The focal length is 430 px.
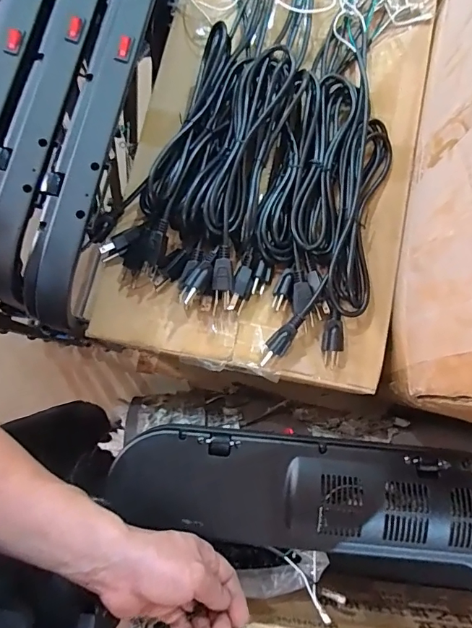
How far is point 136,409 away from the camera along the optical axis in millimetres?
572

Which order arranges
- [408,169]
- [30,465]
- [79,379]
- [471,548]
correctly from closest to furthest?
1. [30,465]
2. [471,548]
3. [408,169]
4. [79,379]

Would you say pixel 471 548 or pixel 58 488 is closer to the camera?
pixel 58 488

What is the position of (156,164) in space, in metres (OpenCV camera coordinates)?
(-0.091, -0.171, 0.490)

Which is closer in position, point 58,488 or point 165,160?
point 58,488

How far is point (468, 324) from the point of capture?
0.35 metres

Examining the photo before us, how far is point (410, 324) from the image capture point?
45.6 centimetres

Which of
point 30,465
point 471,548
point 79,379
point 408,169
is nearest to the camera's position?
point 30,465

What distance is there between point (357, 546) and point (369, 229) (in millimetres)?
359

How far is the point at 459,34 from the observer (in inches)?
18.23

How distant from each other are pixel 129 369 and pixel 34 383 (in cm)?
29.9

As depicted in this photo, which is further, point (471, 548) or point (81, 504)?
point (471, 548)

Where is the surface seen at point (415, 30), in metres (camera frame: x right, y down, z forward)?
(0.235, -0.371, 0.550)

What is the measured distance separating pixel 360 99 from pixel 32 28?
14.86 inches

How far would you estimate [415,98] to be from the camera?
1.741ft

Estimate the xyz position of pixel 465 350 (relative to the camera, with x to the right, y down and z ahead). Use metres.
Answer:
(0.188, 0.030, 0.355)

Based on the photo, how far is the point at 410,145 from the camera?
20.69 inches

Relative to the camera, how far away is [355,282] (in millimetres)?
493

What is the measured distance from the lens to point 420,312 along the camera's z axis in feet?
1.42

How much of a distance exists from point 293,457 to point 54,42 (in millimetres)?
516

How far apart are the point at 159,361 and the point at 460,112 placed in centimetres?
56.4

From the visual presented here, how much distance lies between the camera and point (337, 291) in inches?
19.50

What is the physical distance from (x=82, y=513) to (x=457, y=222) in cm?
42.7
